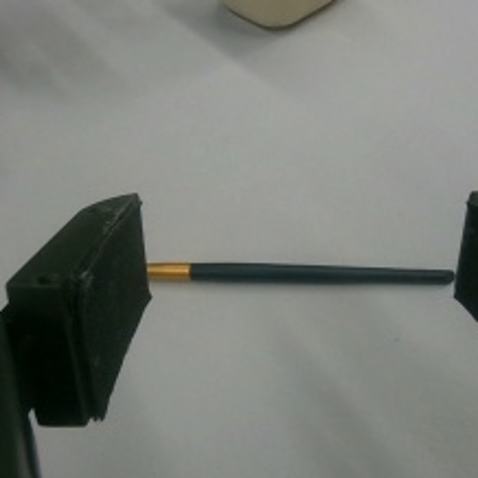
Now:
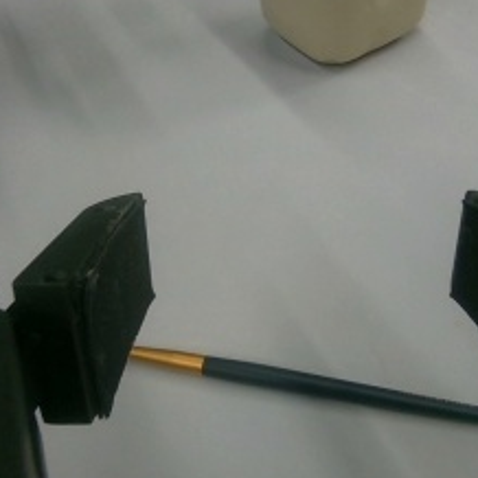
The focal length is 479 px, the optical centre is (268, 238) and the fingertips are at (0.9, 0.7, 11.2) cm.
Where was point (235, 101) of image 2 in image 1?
[195, 67]
